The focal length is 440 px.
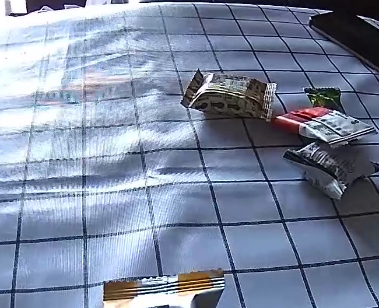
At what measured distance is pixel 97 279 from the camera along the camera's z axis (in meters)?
0.23

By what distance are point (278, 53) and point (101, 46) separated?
0.575 feet

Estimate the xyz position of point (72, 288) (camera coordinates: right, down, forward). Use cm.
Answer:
(-6.3, 7.1, 21.9)

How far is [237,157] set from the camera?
31.0 cm

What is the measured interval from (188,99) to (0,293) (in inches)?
8.07

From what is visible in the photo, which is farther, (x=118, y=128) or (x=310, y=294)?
(x=118, y=128)

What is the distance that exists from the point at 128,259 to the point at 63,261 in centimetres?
3.7

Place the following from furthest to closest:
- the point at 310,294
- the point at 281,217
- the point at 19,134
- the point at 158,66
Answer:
1. the point at 158,66
2. the point at 19,134
3. the point at 281,217
4. the point at 310,294

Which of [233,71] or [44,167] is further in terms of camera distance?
[233,71]

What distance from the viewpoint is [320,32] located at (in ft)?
1.56

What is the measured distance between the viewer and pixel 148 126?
0.33 m

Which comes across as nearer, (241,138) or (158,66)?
(241,138)

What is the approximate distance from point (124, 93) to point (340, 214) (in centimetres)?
19.8

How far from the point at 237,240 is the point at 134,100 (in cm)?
15.6

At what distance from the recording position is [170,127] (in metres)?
0.33

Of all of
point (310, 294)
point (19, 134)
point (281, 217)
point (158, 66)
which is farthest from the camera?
point (158, 66)

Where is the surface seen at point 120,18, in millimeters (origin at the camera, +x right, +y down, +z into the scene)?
(-73, -150, 459)

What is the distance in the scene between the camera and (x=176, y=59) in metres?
0.40

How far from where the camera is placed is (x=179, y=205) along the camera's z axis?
10.56 inches

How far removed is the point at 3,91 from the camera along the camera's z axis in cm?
35.7

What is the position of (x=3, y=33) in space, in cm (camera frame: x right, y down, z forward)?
(-19.8, -13.8, 43.6)

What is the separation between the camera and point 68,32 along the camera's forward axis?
43.5cm

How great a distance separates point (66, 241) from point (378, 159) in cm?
24.0
